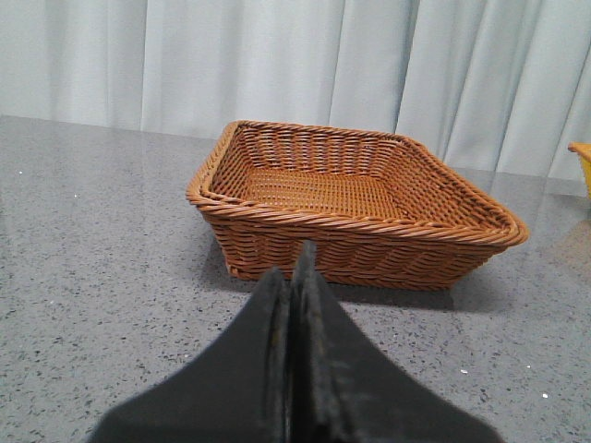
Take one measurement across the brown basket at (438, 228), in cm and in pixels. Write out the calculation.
True size: about 23.8 cm
Edges: (186, 196), (513, 215)
Size in the image = sqrt((513 - 186)^2 + (215 - 196)^2) = 328 px
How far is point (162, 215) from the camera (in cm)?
43.9
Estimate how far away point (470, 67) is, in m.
0.738
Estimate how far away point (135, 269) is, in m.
0.336
